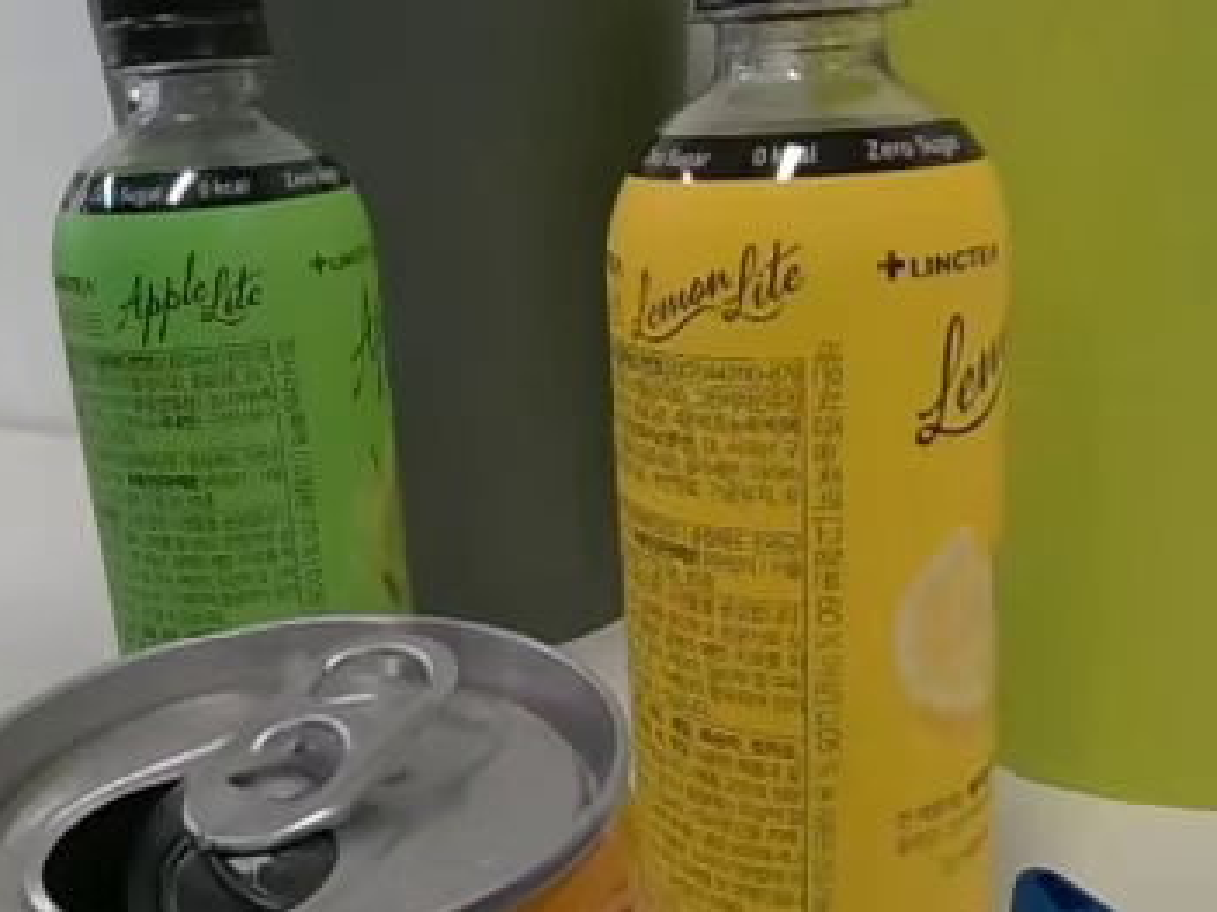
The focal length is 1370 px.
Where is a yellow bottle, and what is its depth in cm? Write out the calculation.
Location: (813, 494)
Edges: (618, 483), (1000, 483)
Span in pixels = 1000 − 618 = 382 px
Physical span ≈ 6.0 cm
Distance = focal length × physical span ÷ span in pixels = 1370 × 6.0 ÷ 382 = 21.5 cm
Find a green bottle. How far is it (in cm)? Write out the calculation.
Location: (234, 362)
Edges: (60, 305), (376, 260)
Span in pixels = √((376 − 60)² + (305 − 260)²) = 319 px
Physical span ≈ 6.2 cm
Distance = focal length × physical span ÷ span in pixels = 1370 × 6.2 ÷ 319 = 26.6 cm
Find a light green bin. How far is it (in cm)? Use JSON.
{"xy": [1156, 286], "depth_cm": 28.8}
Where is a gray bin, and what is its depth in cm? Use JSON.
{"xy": [497, 251], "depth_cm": 39.2}
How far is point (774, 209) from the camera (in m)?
0.192
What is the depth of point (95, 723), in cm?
11.4
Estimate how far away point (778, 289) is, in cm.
19.3
